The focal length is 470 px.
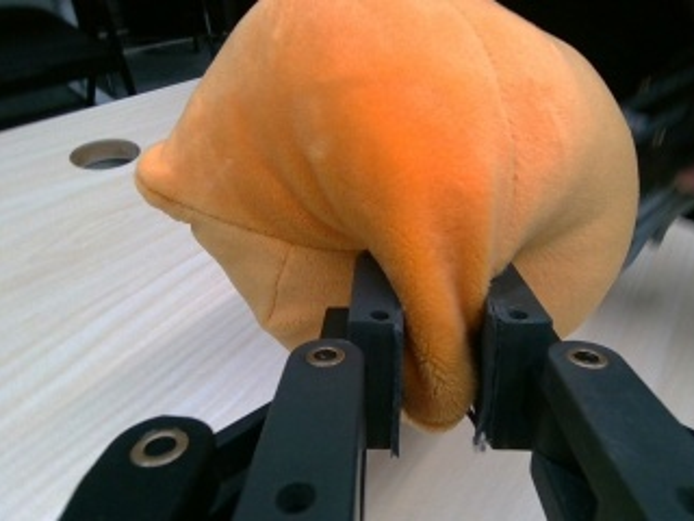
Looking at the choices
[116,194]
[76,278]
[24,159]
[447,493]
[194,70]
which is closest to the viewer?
[447,493]

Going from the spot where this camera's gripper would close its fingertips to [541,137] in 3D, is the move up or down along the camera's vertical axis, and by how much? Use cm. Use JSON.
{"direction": "up", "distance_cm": 3.0}

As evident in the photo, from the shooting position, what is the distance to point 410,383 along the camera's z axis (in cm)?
8.9

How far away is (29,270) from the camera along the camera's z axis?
283 millimetres

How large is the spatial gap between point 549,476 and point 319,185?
2.43 inches

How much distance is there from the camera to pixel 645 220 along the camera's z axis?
0.778 ft

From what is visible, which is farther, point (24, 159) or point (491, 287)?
point (24, 159)

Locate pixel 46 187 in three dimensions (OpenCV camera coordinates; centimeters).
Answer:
(-20.8, -5.1, 34.6)

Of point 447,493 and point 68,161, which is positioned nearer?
point 447,493

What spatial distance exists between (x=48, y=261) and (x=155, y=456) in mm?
276

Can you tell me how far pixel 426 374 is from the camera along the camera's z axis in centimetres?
8.6

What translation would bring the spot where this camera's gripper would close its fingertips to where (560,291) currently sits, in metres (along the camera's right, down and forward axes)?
(0.035, 0.001, 0.004)

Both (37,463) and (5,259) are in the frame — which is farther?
(5,259)

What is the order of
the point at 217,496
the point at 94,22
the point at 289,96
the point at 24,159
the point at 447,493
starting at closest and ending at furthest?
the point at 217,496, the point at 289,96, the point at 447,493, the point at 24,159, the point at 94,22

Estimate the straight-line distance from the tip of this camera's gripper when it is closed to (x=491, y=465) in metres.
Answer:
0.13

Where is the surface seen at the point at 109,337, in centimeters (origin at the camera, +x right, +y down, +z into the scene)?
(-11.9, 3.9, 24.9)

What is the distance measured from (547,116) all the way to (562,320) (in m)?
0.06

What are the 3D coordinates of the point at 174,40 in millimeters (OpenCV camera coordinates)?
(-783, -1009, 2224)

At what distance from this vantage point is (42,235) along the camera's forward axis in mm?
307

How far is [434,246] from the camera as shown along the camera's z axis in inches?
3.16

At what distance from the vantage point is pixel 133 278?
0.922 ft

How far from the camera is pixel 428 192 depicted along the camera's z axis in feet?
0.25

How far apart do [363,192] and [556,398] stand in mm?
44

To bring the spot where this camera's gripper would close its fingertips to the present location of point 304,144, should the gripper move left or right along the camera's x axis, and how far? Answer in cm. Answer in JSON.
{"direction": "left", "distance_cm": 2.7}

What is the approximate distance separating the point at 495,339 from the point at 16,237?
0.32 metres

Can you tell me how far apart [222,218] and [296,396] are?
5.0cm

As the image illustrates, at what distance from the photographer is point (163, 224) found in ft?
1.05
